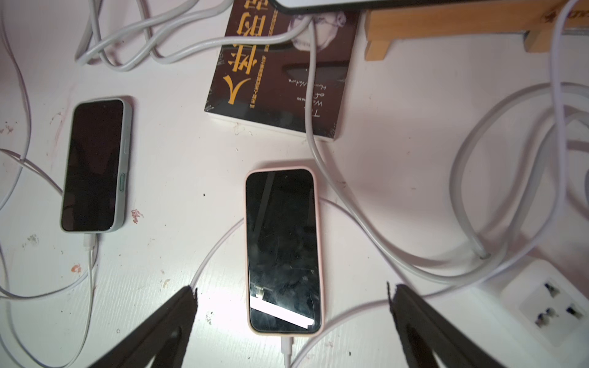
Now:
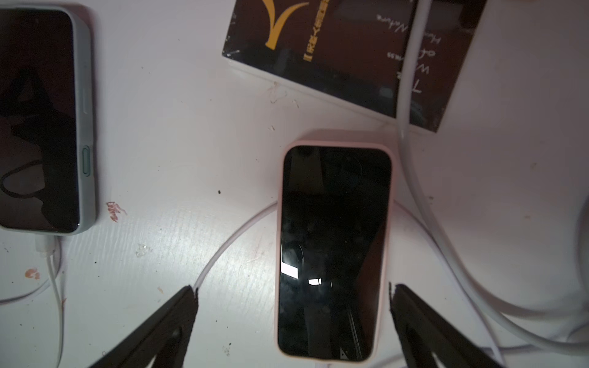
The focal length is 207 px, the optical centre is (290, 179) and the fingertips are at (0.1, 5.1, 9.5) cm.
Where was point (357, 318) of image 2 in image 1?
[306, 292]
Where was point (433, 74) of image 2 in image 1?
[325, 105]
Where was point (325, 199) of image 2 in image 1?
[274, 204]
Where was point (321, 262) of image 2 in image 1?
[276, 251]
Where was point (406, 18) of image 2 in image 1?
[305, 78]
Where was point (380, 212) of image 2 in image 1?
[311, 210]
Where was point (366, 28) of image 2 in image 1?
[283, 86]
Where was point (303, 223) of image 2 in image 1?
[261, 223]
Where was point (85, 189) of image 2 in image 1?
[119, 200]
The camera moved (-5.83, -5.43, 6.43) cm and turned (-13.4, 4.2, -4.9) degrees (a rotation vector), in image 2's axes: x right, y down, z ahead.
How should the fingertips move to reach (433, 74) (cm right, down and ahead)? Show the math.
Match in image 1: (325, 105)
Lens distortion: small
Corrected for the turn = (325, 105) rotated by (13.4, -4.2, 4.9) degrees = (322, 49)
Shift in x = 322 − 433 = -111 px
Pixels from centre = 322 − 290 = 32 px
Depth = (focal length × move right − pixels from centre × move ahead) ÷ shift = (207 × (-5.83) − 32 × 6.43) ÷ (-111) = (-1206.81 − 205.76) ÷ (-111) = -1412.57 ÷ (-111) = 12.7 cm
Right of the camera ≈ 8.8 cm
Down from the camera ≈ -6.1 cm
Offset = (right, down, depth) − fingertips = (8.8, -6.1, 12.7) − (0.1, 5.1, 9.5) = (8.7, -11.2, 3.2) cm
Between the fingers? no
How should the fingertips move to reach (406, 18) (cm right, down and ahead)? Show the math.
Match in image 1: (305, 78)
Lens distortion: small
Corrected for the turn = (305, 78) rotated by (13.4, -4.2, 4.9) degrees = (303, 11)
Shift in x = 303 − 406 = -103 px
Pixels from centre = 303 − 290 = 13 px
Depth = (focal length × move right − pixels from centre × move ahead) ÷ shift = (207 × (-5.83) − 13 × 6.43) ÷ (-103) = (-1206.81 − 83.59) ÷ (-103) = -1290.4 ÷ (-103) = 12.5 cm
Right of the camera ≈ 7.1 cm
Down from the camera ≈ -9.1 cm
Offset = (right, down, depth) − fingertips = (7.1, -9.1, 12.5) − (0.1, 5.1, 9.5) = (7.0, -14.2, 3.0) cm
Between the fingers? no
